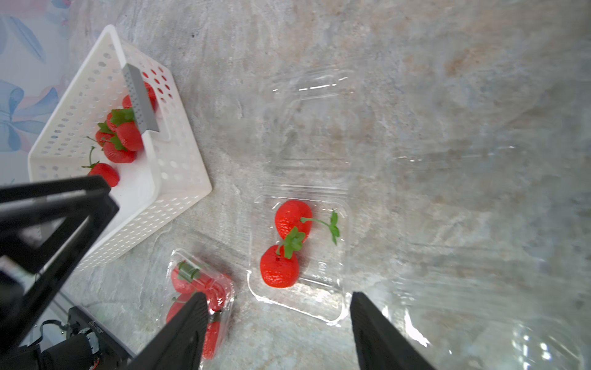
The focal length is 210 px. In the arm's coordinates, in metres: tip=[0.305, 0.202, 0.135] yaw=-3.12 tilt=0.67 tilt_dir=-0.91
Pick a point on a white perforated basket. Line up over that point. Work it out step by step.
White perforated basket: at (179, 166)
Spot straight below the gripper: (336, 246)
Offset right in the picture ≈ -0.165 m
Offset up in the picture ≈ 0.078 m
Picture right, in the arm's axes = (cos(yaw), sin(yaw)) = (cos(-3.12), sin(-3.12)) = (-1.000, -0.022)
Picture up, in the arm's axes = (-sin(yaw), cos(yaw)) = (0.022, -1.000)
Move = offset right × picture right + offset up × picture up = -0.165 × (-1.000, -0.022) + 0.078 × (0.022, -1.000) = (0.167, -0.074) m
New position = tip + move = (0.305, 0.202) + (0.167, -0.074) = (0.472, 0.128) m
Length of the move = √(0.167² + (-0.074)²) = 0.183 m
Lined up to begin with (within 0.02 m)? 0.183 ≥ 0.02, so no
